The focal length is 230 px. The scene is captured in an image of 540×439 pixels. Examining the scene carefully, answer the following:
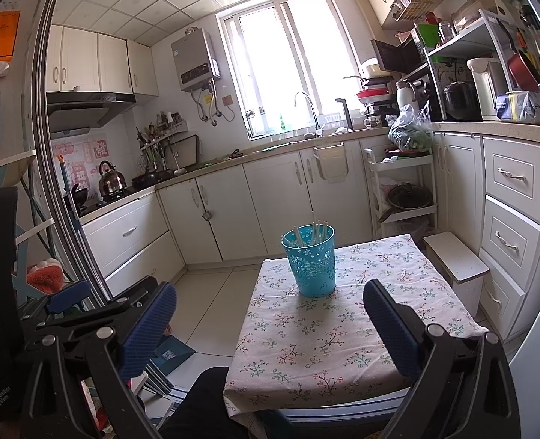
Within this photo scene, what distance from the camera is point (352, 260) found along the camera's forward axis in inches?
26.53

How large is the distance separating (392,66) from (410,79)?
0.151 m

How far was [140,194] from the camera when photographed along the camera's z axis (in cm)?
144.7

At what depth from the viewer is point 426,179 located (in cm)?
109.6

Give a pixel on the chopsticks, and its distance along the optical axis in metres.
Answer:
[313,230], 0.607 metres

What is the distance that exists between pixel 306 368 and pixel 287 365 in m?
0.037

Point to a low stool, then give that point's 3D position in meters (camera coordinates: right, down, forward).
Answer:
[454, 260], at (0.736, 0.164, 0.693)

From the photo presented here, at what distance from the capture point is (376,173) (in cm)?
104.1

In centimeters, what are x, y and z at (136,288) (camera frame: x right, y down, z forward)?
(-9.1, 4.8, 13.4)

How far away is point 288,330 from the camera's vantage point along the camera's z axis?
475mm

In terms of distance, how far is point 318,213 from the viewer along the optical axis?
4.719 feet

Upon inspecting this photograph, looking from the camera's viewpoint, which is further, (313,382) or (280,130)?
(280,130)

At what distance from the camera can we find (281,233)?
1.542 m

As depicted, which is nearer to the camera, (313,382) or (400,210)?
(313,382)

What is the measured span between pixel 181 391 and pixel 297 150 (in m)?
1.397

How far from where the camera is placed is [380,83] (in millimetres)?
1311

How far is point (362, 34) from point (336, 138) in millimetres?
1160

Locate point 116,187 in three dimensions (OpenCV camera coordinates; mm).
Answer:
(-1164, -239, 1463)

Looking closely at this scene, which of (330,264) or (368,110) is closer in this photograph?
(330,264)
